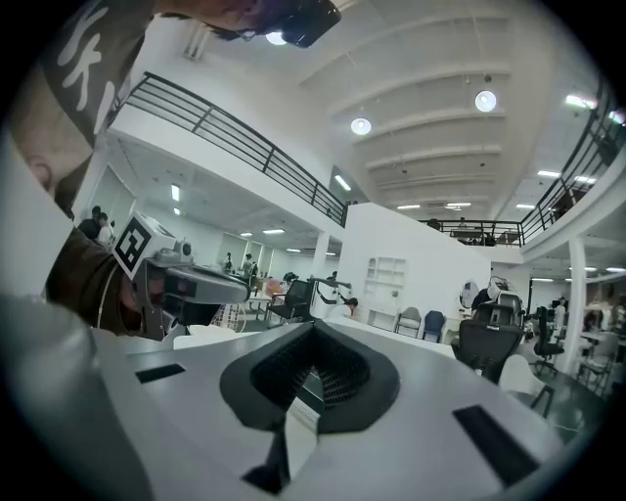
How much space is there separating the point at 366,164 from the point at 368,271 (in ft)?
13.196

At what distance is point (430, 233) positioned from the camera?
2.977 m

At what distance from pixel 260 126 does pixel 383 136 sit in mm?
3643

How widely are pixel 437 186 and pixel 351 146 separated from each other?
3.644 metres

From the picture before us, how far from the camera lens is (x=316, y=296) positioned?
3078mm

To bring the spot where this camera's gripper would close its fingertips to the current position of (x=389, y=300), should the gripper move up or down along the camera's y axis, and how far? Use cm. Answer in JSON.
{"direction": "down", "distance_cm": 114.6}

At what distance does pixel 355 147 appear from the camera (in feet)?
14.344

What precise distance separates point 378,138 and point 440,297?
4.820 metres

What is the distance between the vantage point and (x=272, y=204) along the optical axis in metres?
2.775

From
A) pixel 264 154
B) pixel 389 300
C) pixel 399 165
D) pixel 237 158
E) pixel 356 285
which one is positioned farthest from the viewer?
pixel 399 165

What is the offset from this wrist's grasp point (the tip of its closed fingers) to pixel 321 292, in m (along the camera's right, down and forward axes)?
(0.177, 0.850, 2.965)

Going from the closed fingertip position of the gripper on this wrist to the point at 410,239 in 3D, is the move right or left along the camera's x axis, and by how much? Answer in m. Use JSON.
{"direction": "right", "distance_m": 2.371}

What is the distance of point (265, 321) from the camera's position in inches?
111.28

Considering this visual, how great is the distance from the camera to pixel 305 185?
3.491 meters

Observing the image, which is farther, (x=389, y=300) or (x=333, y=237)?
(x=333, y=237)

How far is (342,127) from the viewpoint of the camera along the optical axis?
12.443 feet

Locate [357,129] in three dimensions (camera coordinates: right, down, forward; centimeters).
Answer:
(107.7, -293.6, 292.8)

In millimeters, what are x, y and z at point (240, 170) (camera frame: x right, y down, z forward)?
(-1210, -1310, 2120)

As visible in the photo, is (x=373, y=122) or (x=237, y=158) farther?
(x=373, y=122)

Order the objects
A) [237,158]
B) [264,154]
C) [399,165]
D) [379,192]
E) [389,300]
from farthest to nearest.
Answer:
1. [379,192]
2. [399,165]
3. [389,300]
4. [264,154]
5. [237,158]

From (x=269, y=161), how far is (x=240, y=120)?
972mm

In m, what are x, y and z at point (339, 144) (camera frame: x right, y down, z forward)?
(0.850, -3.381, 4.090)

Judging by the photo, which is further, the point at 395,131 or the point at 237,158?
the point at 395,131

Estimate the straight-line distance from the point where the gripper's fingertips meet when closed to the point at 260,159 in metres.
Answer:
3.162

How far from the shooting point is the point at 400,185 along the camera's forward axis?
16.870 feet

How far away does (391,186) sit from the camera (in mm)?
5397

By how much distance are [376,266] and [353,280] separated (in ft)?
2.220
